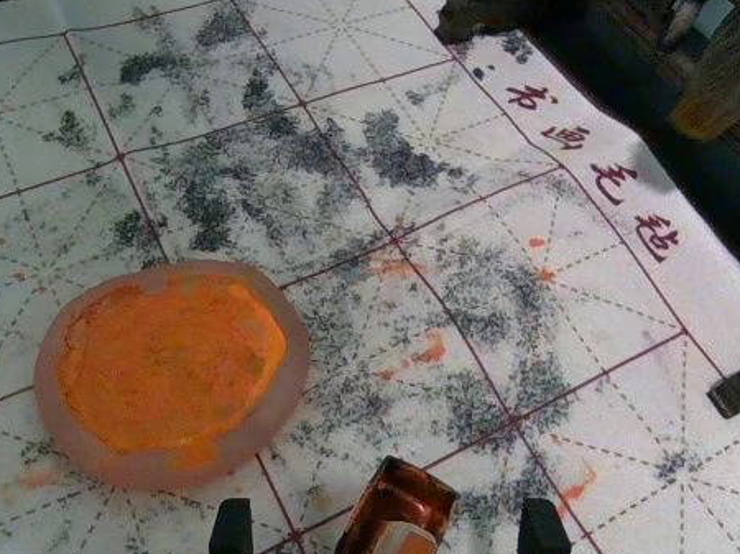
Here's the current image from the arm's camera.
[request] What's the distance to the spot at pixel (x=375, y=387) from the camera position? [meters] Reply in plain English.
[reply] Close to 0.264 m.
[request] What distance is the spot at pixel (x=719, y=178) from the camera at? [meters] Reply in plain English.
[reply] That's 0.348 m.
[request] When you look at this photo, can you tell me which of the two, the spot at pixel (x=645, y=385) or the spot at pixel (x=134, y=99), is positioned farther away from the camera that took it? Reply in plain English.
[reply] The spot at pixel (x=134, y=99) is farther.
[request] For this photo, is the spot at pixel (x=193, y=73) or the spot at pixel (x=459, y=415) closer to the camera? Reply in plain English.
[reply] The spot at pixel (x=459, y=415) is nearer.
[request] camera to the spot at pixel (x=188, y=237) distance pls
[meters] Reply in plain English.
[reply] Roughly 0.299 m.
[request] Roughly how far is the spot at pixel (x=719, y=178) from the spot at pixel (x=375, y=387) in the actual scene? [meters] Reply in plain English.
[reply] The distance is about 0.223 m.
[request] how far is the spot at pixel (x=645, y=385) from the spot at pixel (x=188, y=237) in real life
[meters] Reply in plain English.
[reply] Best guess: 0.214 m.
